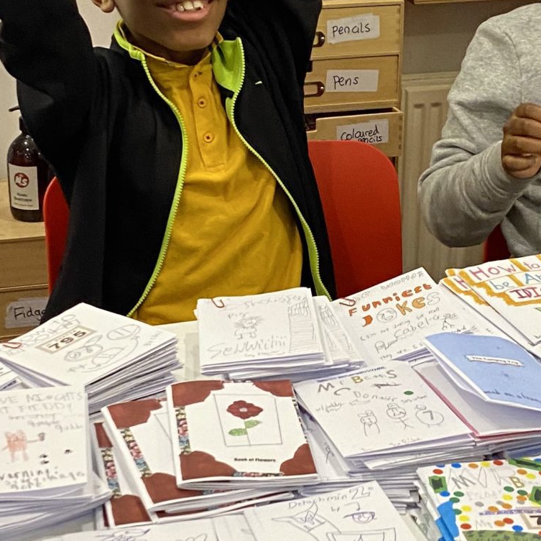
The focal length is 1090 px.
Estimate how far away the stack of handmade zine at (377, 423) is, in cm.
110.8
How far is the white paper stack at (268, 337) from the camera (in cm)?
126.5
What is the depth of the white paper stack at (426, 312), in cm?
137.2
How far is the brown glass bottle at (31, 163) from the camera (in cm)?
248.6
